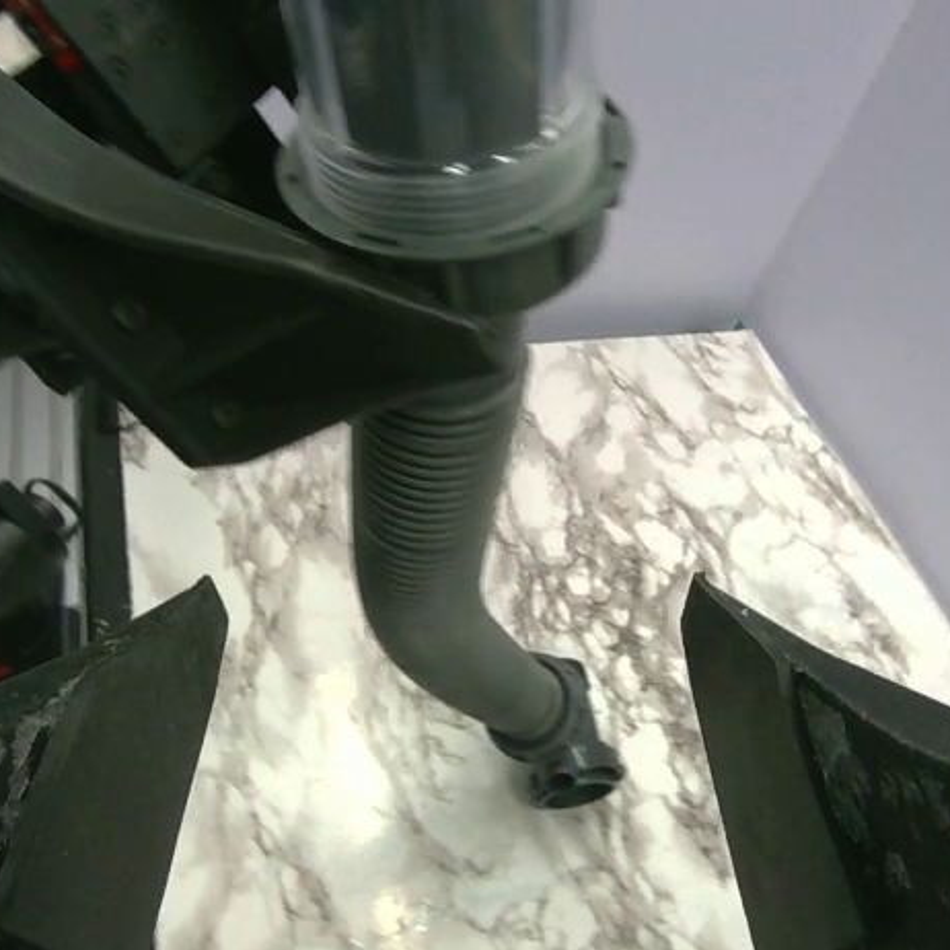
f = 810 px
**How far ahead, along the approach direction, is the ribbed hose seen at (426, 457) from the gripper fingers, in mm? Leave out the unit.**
62

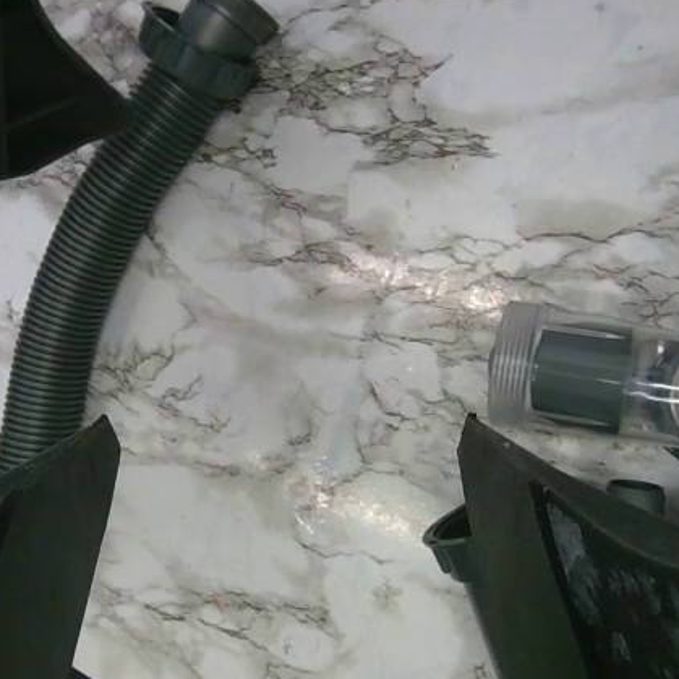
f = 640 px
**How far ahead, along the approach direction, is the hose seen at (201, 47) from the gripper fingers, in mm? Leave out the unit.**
265

